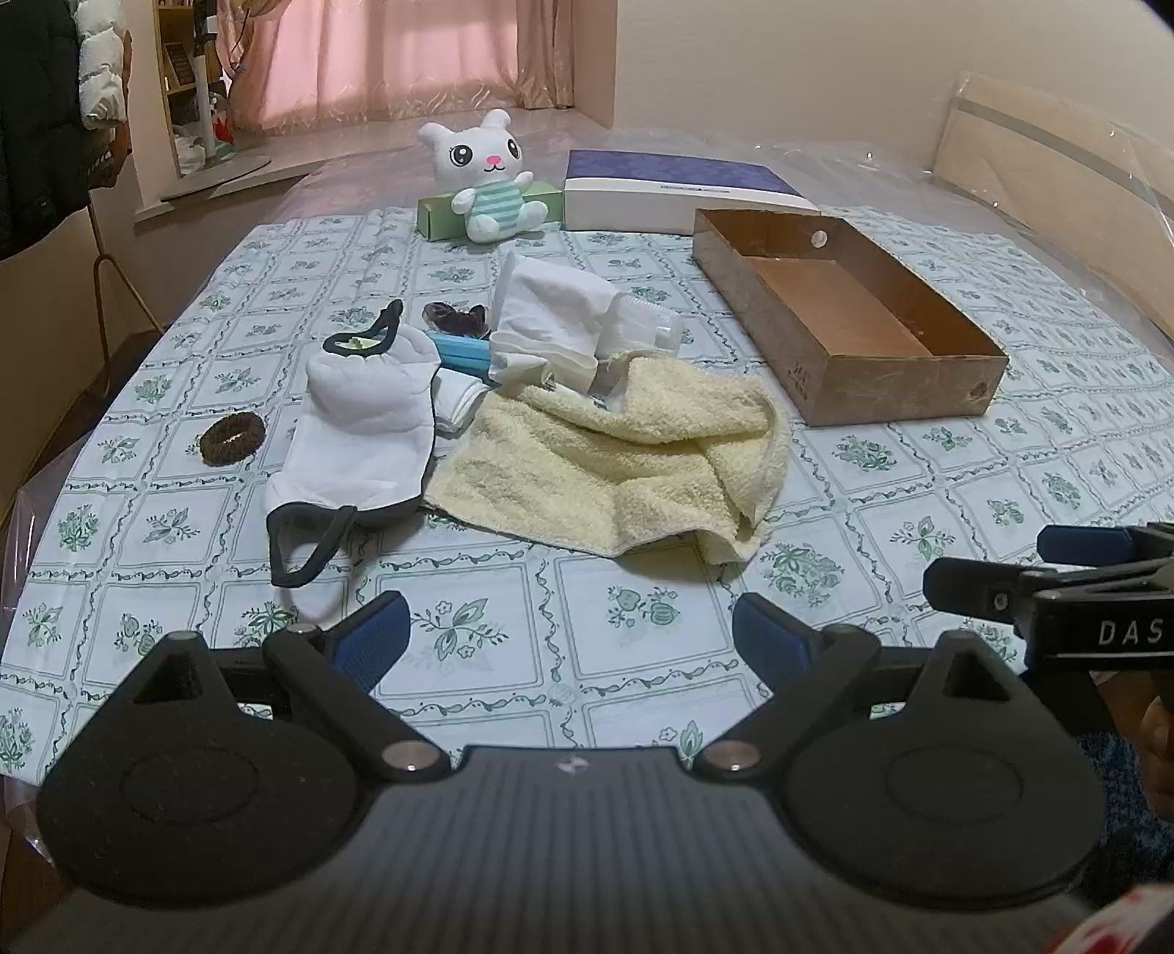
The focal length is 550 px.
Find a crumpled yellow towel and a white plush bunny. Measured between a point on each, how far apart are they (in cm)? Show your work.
Crumpled yellow towel: at (624, 456), depth ≈ 32.4 cm
White plush bunny: at (486, 181), depth ≈ 59.8 cm
Offset in the image plane ≈ 36.7 cm
Depth offset = 59.8 - 32.4 = 27.4 cm
Straight-line distance = √(offset in the image plane² + depth offset²) = √(36.7² + 27.4²) = 45.8 cm
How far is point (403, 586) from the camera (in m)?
0.285
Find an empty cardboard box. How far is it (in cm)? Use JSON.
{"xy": [844, 322], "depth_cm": 51.8}
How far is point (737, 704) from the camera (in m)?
0.243
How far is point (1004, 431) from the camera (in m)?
0.394
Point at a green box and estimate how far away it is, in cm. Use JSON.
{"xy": [439, 212], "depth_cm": 63.8}
